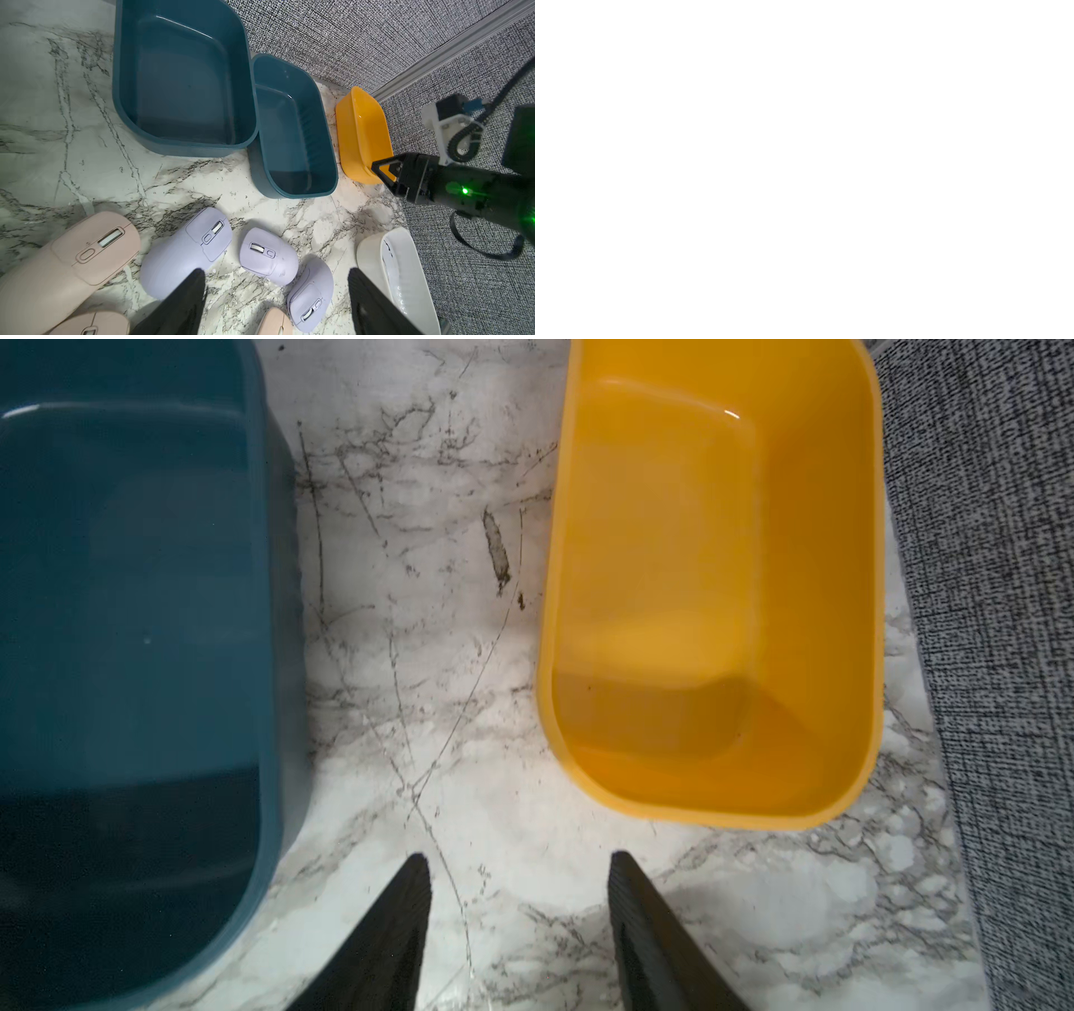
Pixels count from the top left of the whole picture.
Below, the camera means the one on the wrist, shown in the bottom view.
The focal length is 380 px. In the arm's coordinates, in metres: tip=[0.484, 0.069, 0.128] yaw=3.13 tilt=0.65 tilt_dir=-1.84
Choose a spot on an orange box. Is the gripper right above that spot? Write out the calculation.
Orange box: at (714, 601)
Spot straight below the gripper: (489, 804)
Offset right in the image ≈ 0.139 m
Offset up in the image ≈ 0.111 m
Image right, in the arm's axes = (cos(yaw), sin(yaw)) = (cos(3.13), sin(3.13)) = (-1.000, 0.012)
Image up, in the arm's axes = (-sin(yaw), cos(yaw)) = (-0.012, -1.000)
Move = offset right × image right + offset up × image up = 0.139 × (-1.000, 0.012) + 0.111 × (-0.012, -1.000) = (-0.140, -0.109) m
Target = tip + move = (0.484, 0.069) + (-0.140, -0.109) = (0.344, -0.040) m
Length of the move = √((-0.140)² + (-0.109)²) = 0.177 m
Lined up (within 0.02 m)? 0.177 ≥ 0.02, so no
